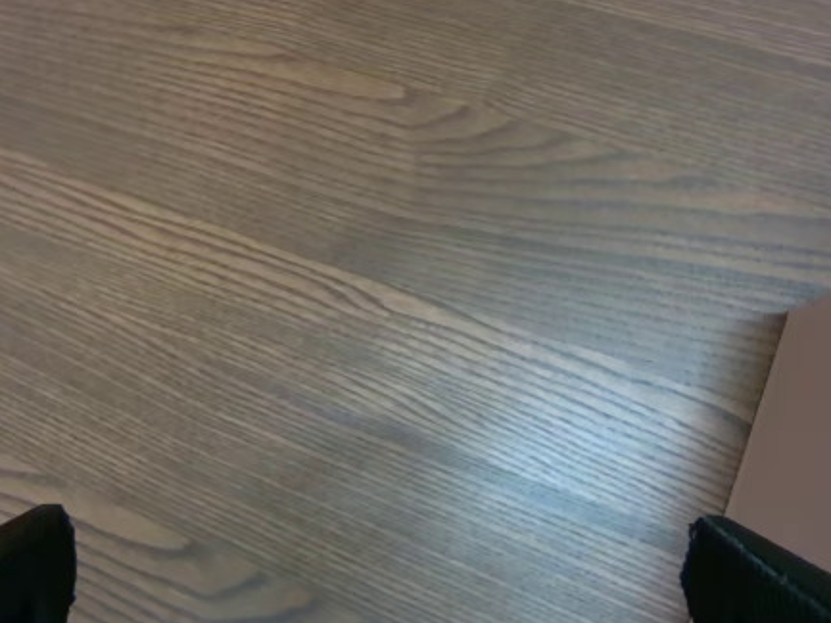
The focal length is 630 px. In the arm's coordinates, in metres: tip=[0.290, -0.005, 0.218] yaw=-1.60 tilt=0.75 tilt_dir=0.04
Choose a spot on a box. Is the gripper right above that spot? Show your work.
Box: at (816, 499)
Spot straight below the gripper: (410, 514)
Error right in the image ≈ 0.154 m
Error up in the image ≈ 0.007 m
Image right, in the arm's axes = (cos(yaw), sin(yaw)) = (cos(-1.60), sin(-1.60)) = (-0.029, -1.000)
Image up, in the arm's axes = (-sin(yaw), cos(yaw)) = (1.000, -0.029)
Move = error right × image right + error up × image up = 0.154 × (-0.029, -1.000) + 0.007 × (1.000, -0.029) = (0.003, -0.154) m
Target = tip + move = (0.290, -0.005) + (0.003, -0.154) = (0.293, -0.159) m
Distance to move = √(0.003² + (-0.154)²) = 0.154 m
Lined up (within 0.02 m)? 0.154 ≥ 0.02, so no
